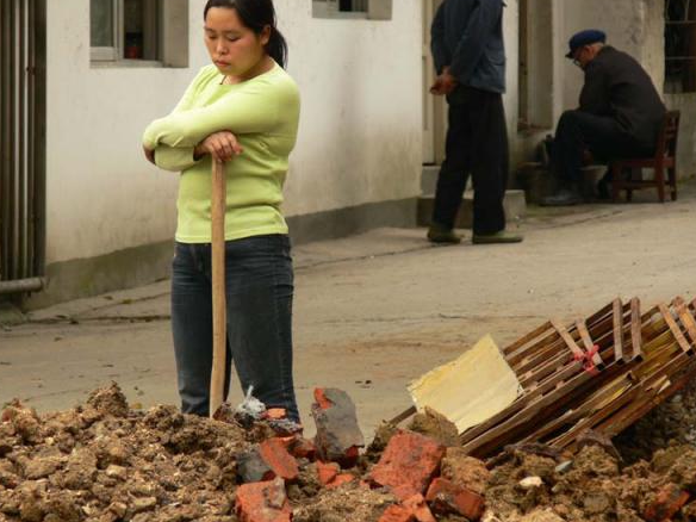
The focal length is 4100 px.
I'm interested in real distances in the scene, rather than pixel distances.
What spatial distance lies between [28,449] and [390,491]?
1207mm

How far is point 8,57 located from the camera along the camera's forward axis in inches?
804

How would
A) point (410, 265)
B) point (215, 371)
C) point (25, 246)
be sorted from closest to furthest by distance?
point (215, 371), point (25, 246), point (410, 265)

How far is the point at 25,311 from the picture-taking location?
21.2 meters

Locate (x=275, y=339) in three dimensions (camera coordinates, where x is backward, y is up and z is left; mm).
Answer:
(-11978, -228, 211)

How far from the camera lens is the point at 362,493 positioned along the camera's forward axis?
33.2ft

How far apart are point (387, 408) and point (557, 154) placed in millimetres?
16344

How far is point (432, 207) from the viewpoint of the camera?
97.5 feet

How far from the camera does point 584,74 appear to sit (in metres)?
33.1

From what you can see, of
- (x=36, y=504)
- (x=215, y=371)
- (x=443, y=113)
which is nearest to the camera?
(x=36, y=504)

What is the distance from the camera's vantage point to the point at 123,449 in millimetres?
10740

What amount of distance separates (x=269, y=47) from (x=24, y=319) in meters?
9.02

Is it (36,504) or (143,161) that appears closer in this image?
(36,504)

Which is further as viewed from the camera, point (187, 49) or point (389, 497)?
point (187, 49)

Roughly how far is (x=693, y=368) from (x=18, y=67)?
28.8 feet

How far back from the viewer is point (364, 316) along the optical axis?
2085 cm

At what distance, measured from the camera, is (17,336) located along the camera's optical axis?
19.9 m

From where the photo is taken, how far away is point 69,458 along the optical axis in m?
10.6

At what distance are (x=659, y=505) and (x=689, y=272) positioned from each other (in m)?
13.0

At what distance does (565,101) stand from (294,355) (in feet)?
53.7

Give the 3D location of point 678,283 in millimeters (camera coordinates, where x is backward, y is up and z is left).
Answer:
(-22347, -120, -1802)

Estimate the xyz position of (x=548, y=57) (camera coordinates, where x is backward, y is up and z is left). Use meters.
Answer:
(-34.09, 1.69, -1.67)

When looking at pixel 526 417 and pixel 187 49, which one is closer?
pixel 526 417
